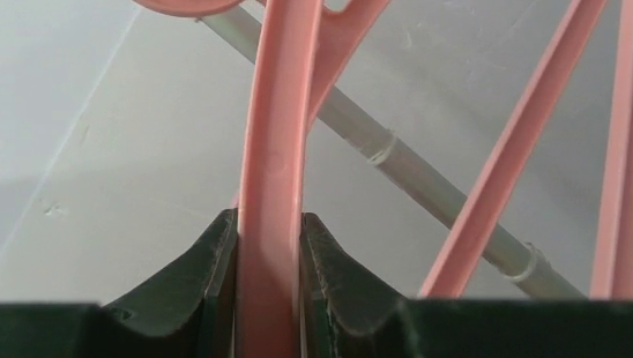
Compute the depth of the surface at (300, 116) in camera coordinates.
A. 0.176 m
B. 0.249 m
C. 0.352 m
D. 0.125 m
D
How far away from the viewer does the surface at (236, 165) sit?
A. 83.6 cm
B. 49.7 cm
B
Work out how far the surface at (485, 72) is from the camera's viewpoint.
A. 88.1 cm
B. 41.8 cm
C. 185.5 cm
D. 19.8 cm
B
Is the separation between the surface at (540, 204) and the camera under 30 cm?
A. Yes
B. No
B
